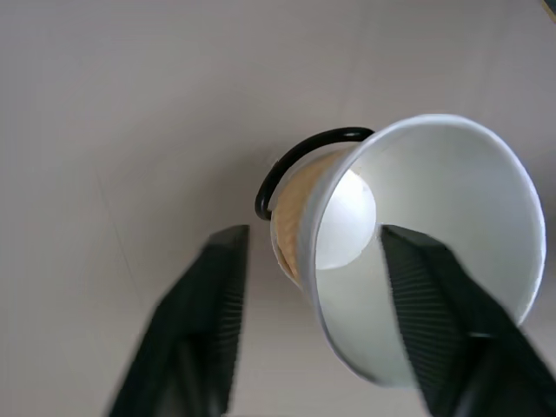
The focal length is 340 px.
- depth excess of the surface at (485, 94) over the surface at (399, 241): 149 mm
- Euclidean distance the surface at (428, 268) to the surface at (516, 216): 56 mm
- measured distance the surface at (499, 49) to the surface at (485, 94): 32 mm
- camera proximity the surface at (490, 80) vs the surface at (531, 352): The surface at (531, 352)
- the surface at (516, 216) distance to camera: 106 mm
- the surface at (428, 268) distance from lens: 72 mm
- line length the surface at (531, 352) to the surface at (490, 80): 234 mm
